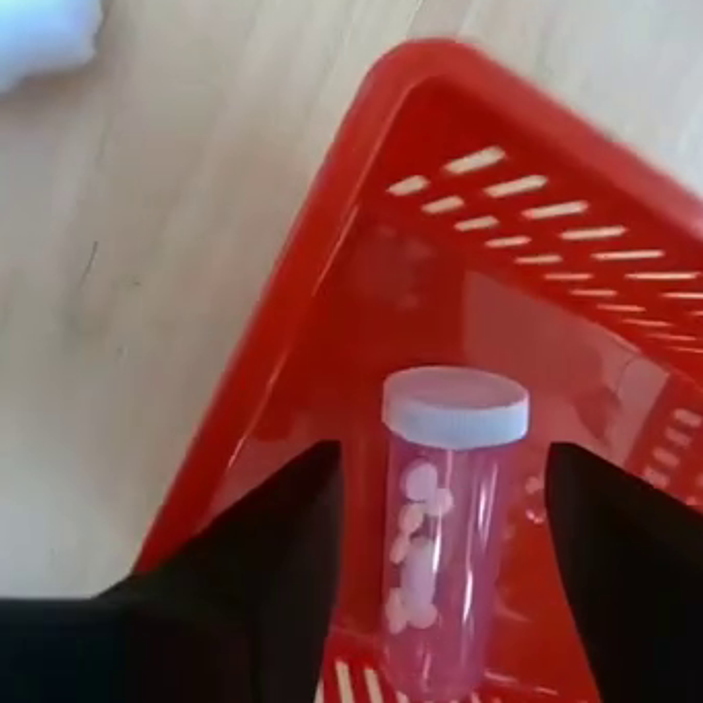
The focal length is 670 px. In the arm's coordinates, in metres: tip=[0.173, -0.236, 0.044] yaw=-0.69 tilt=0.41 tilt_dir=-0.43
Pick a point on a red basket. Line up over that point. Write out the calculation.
Red basket: at (429, 231)
Spot straight below the gripper: (351, 397)
Error right in the image ~ 0.017 m
Error up in the image ~ 0.036 m
Image right, in the arm's axes = (cos(yaw), sin(yaw)) = (cos(-0.69), sin(-0.69)) = (0.771, -0.637)
Image up, in the arm's axes = (-sin(yaw), cos(yaw)) = (0.637, 0.771)
Move = error right * image right + error up * image up = 0.017 * (0.771, -0.637) + 0.036 * (0.637, 0.771) = (0.036, 0.017) m
Target = tip + move = (0.173, -0.236) + (0.036, 0.017) = (0.209, -0.219) m
Length of the move = sqrt(0.036**2 + 0.017**2) = 0.040 m
Lined up to begin with (within 0.02 m)? 0.040 >= 0.02, so no
